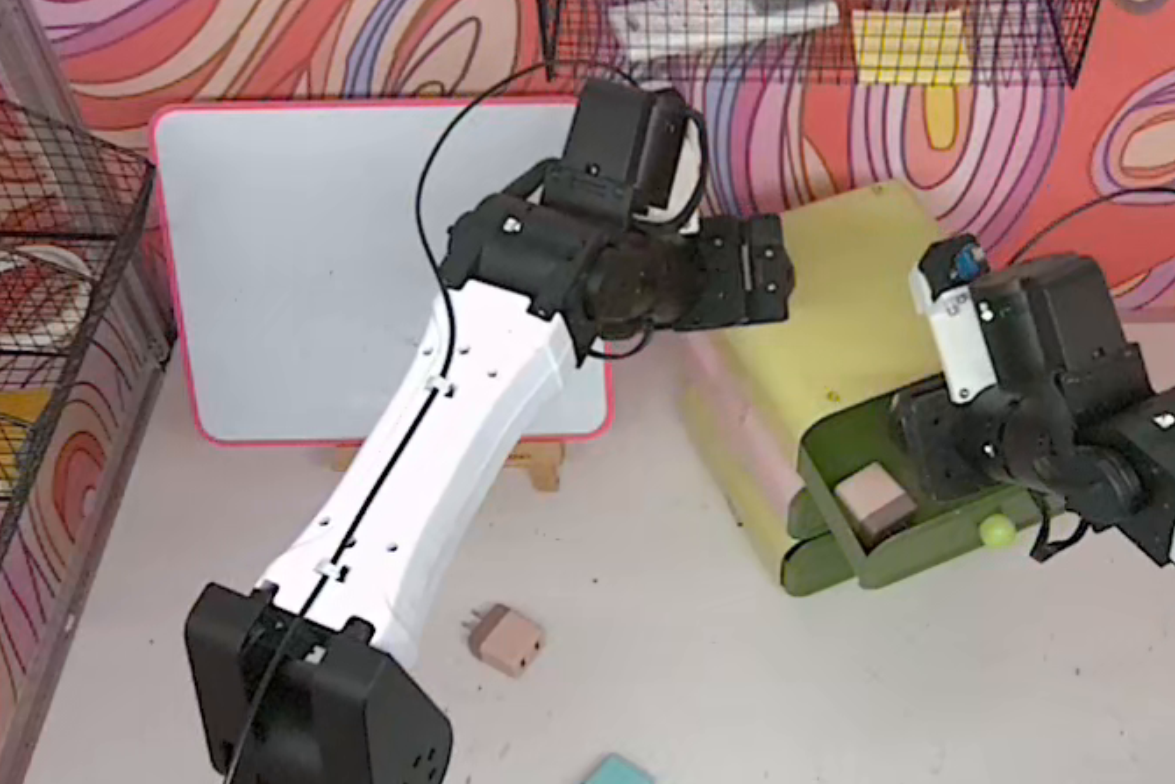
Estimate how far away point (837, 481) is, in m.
0.884
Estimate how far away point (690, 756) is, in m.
0.939
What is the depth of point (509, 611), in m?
1.006
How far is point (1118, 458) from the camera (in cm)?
59.2
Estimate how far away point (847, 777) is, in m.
0.936
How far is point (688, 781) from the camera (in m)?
0.928
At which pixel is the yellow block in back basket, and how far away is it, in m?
(893, 39), 0.923 m
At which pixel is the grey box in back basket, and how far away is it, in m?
(761, 6), 0.898 m
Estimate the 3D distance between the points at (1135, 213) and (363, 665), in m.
0.896
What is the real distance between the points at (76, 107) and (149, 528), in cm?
35.5
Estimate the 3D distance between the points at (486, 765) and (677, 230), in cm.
42.6
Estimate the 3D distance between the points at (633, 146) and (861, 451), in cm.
30.4
